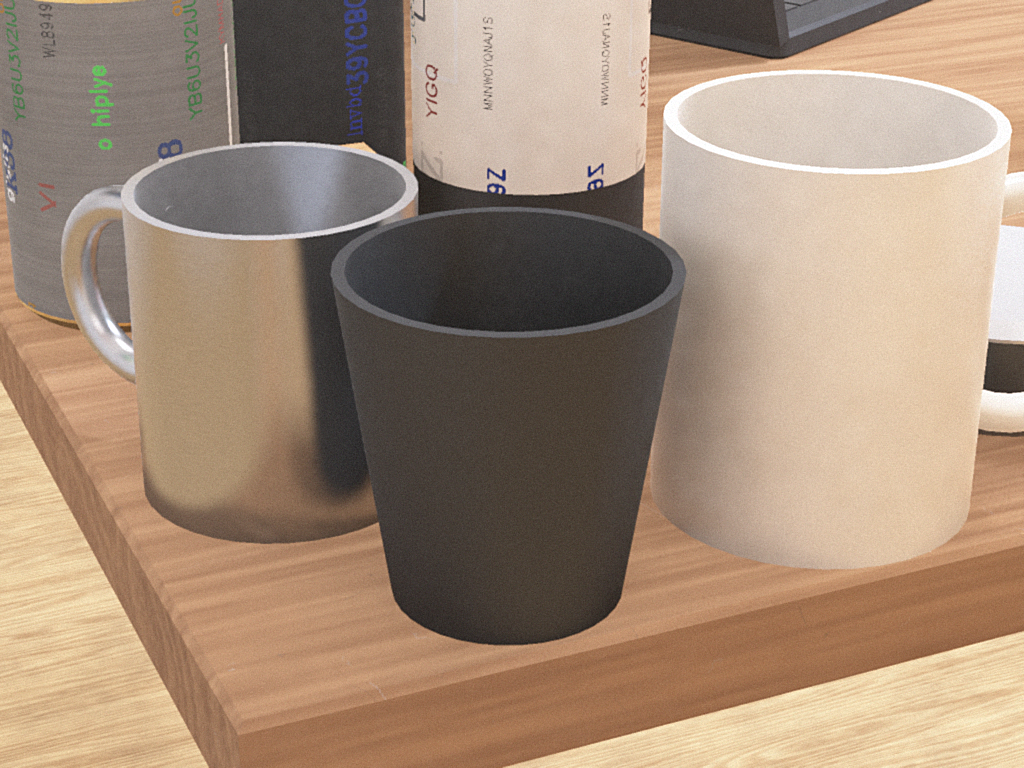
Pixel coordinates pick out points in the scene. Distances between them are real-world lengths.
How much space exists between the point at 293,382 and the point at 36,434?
0.155 metres

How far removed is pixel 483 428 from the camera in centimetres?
44.0

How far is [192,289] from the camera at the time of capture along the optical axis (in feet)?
1.609

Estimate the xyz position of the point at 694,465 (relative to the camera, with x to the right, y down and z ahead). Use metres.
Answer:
(0.046, 0.020, 0.511)

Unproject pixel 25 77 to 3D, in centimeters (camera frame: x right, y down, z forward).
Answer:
(-14.4, -9.1, 60.5)

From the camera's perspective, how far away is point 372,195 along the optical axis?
54.1cm

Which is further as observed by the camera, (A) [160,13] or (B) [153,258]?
(A) [160,13]

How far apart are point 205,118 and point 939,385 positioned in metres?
0.247

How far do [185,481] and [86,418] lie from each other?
0.254 ft

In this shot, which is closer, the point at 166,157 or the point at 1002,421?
the point at 1002,421

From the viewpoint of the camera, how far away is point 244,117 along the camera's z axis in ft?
2.364

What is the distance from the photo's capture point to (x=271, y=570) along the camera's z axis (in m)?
0.503

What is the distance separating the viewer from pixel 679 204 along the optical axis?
49.3 centimetres

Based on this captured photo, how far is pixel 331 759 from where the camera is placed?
456 millimetres

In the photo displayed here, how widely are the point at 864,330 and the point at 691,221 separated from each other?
49mm

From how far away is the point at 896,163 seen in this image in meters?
0.539

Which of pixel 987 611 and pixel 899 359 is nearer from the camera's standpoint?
pixel 899 359
